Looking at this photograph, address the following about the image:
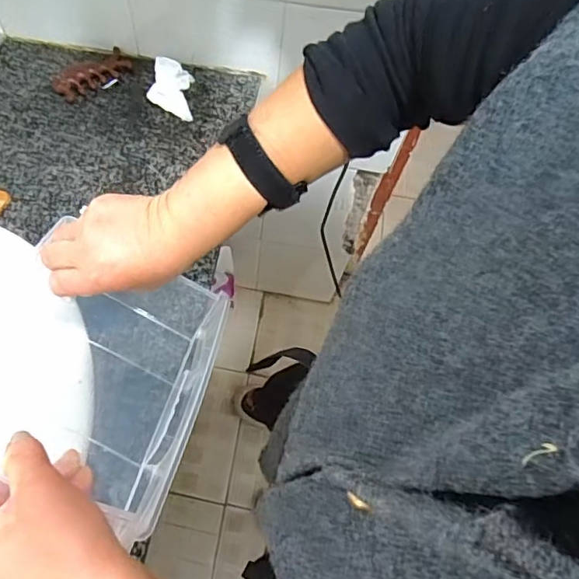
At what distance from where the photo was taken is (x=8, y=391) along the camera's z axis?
555mm

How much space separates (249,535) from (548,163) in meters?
1.159

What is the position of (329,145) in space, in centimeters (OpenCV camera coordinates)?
(2.6, -9.9, 36.0)

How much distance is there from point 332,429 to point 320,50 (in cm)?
24.0

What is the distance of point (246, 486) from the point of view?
48.57 inches

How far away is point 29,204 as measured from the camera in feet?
1.995

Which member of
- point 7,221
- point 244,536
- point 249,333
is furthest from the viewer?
point 249,333

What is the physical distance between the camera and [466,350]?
20.7 centimetres

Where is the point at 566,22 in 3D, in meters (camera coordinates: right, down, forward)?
(0.110, -0.107, 0.215)

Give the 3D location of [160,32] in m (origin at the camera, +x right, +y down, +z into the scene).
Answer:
(-0.175, -0.349, 0.675)

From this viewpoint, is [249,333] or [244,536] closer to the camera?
[244,536]

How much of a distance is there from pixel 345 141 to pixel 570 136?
0.174 meters

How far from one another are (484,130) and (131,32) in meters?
0.606

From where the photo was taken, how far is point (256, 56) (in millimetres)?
695

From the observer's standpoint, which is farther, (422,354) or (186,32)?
(186,32)

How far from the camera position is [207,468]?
1243 millimetres

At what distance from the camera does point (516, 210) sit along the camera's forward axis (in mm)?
212

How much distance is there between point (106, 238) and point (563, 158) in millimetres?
301

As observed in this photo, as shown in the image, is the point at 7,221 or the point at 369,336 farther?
the point at 7,221

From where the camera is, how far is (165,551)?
1.167 m

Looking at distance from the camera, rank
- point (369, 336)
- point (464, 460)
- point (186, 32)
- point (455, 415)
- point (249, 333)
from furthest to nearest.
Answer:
1. point (249, 333)
2. point (186, 32)
3. point (369, 336)
4. point (455, 415)
5. point (464, 460)

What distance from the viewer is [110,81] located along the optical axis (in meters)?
0.687

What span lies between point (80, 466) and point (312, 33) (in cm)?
56.0
